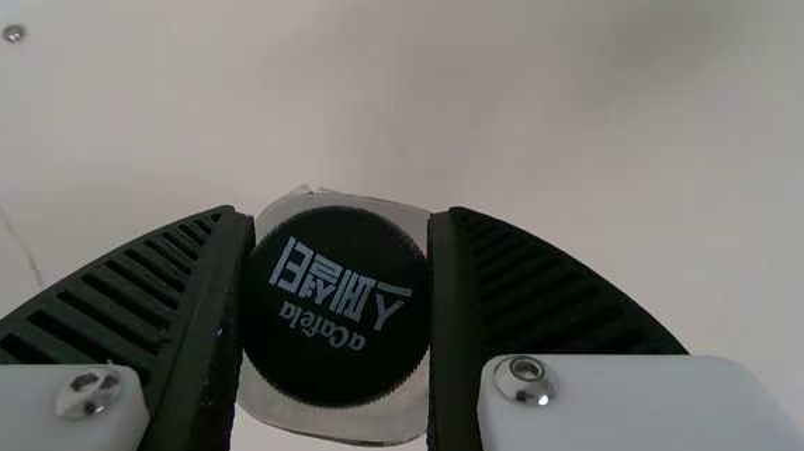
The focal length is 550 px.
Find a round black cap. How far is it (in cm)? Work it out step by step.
Location: (333, 312)
Opposite edges: (335, 207), (335, 405)
Size in the image = 405 − 207 = 198 px
True size ≈ 3.8 cm
Distance = focal length × true size / size in the image = 550 × 3.8 / 198 = 10.6 cm
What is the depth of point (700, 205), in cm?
35.7
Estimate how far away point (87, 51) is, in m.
0.374
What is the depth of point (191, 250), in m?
0.105
